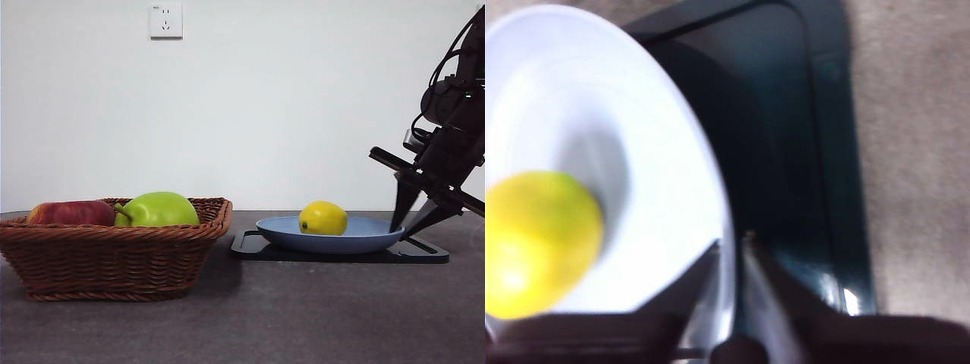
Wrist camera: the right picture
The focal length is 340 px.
How much more must the gripper move forward for its fingers to be level with the light blue plate at pixel (668, 152)? Tell me briefly. Answer: 0.042 metres more.
Euclidean distance, fingertips → the lemon at pixel (538, 243)? Answer in a sentence. Answer: The fingertips are 0.088 metres from the lemon at pixel (538, 243).
right of the claw: the light blue plate at pixel (668, 152)? Answer yes or no. Answer: no
Seen from my wrist camera, is the light blue plate at pixel (668, 152) above or below my line, and how far? Answer in a sentence. Answer: I'd say 0.029 metres up.
